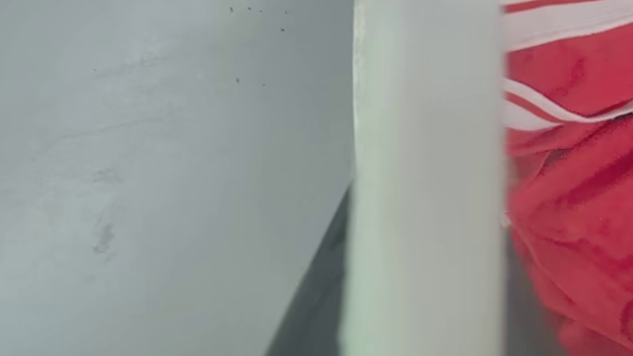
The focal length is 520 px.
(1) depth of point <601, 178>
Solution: That's 0.200 metres.
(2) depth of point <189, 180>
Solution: That's 0.319 metres.
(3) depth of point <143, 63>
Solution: That's 0.298 metres.
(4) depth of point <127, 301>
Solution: That's 0.338 metres.
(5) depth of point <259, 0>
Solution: That's 0.286 metres.
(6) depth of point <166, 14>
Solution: That's 0.290 metres.
